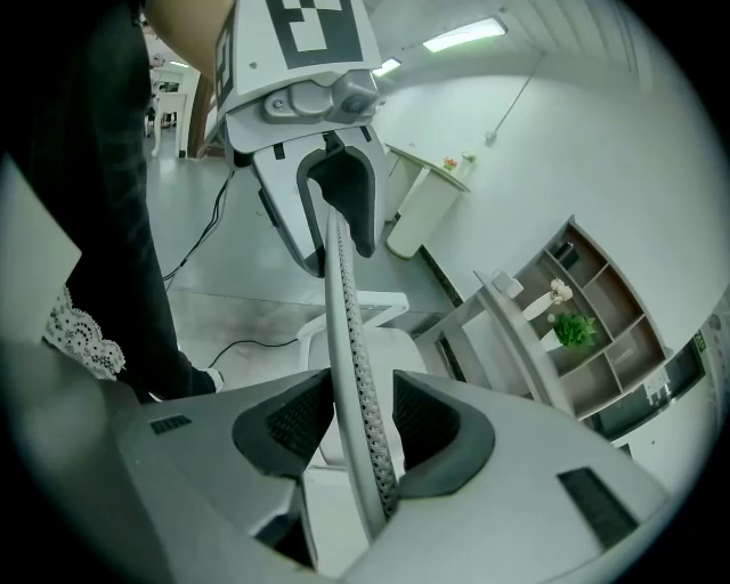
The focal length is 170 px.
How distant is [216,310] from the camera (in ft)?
2.060

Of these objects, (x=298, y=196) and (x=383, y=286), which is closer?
(x=298, y=196)

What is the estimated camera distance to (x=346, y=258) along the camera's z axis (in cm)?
12.4

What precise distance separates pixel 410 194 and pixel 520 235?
3.966 ft

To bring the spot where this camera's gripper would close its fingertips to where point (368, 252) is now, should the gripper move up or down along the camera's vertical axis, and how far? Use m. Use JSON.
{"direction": "up", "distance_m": 0.088}

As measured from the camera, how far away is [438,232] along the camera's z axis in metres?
1.525

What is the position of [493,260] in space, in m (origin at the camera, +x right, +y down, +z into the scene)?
(0.928, -0.204, 1.071)

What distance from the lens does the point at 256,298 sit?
2.173 ft

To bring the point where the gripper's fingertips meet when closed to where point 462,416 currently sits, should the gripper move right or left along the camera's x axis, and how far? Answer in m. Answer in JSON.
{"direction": "right", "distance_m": 0.042}

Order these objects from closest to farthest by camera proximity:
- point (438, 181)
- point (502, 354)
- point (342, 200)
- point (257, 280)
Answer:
point (342, 200) → point (257, 280) → point (502, 354) → point (438, 181)

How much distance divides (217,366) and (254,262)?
53.5cm

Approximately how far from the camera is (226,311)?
25.58 inches

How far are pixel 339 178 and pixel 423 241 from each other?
1.411 m

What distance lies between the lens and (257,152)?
75 mm

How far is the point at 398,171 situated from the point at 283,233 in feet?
5.988

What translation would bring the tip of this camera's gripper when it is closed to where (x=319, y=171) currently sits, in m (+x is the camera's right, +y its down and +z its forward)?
(-0.040, -0.174, 0.048)

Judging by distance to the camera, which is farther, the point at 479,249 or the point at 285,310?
the point at 479,249

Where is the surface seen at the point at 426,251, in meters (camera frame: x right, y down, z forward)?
(0.609, -0.374, 1.649)

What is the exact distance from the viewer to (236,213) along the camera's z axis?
0.929m

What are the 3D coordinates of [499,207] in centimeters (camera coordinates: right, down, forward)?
(100.2, -61.3, 102.6)

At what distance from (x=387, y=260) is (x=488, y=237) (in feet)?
2.655

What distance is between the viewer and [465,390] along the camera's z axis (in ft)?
0.204

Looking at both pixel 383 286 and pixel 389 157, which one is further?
pixel 389 157

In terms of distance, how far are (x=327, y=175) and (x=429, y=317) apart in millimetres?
1180

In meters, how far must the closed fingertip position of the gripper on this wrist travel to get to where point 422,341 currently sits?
1.258

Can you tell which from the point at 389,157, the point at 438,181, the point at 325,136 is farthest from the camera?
the point at 389,157

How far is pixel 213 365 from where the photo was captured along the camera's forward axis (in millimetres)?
607
